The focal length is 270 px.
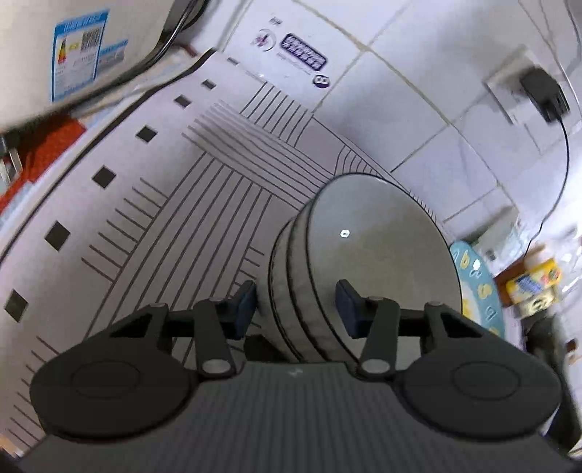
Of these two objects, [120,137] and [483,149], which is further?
[483,149]

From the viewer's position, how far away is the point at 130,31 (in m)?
0.15

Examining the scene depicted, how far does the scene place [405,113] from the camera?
0.31m

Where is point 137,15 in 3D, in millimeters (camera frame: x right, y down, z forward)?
(-122, -165, 139)

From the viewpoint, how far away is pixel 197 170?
0.21 meters

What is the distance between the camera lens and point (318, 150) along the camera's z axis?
309mm

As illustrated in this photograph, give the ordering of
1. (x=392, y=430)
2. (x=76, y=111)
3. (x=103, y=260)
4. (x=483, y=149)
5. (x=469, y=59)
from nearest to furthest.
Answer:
(x=392, y=430) → (x=103, y=260) → (x=76, y=111) → (x=469, y=59) → (x=483, y=149)

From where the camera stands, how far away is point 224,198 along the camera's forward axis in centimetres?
21.0

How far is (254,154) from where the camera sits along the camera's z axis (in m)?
0.25

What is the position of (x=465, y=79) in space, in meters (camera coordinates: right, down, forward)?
(0.212, -0.179, 0.250)

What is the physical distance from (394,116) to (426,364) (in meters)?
0.33

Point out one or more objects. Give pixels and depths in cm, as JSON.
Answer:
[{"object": "top bowl", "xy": [382, 254], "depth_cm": 18.6}]

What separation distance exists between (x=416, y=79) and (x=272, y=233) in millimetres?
254

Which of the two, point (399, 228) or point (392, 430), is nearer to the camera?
point (392, 430)

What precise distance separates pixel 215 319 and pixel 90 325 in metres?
0.10

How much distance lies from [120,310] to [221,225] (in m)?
0.10

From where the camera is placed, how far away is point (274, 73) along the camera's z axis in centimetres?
31.1

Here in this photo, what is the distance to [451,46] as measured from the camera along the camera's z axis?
226 mm
